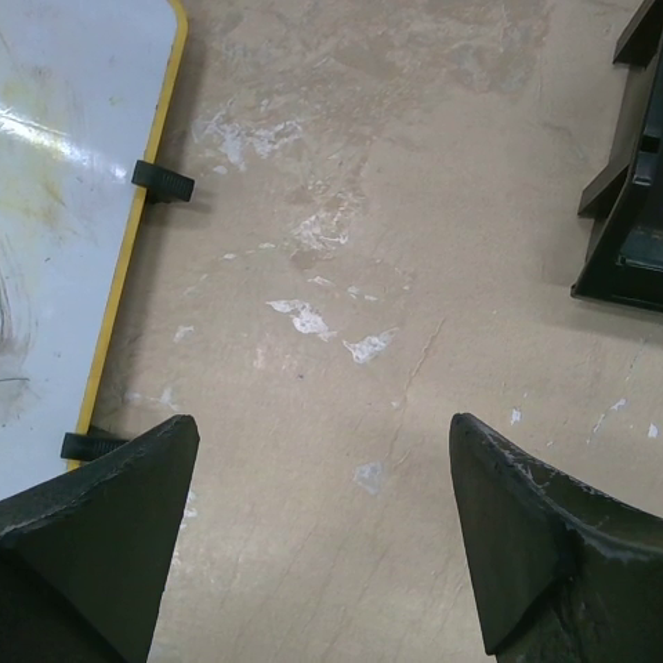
Query: Is the gripper going to be short of the whiteboard near (35, 97) even after moving 20 inches in the direction it points? Format: JSON
Result: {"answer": false}
Query: Which direction, left or right, aligns the end effector with the whiteboard near (35, 97)? Format: JSON
Result: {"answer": "left"}
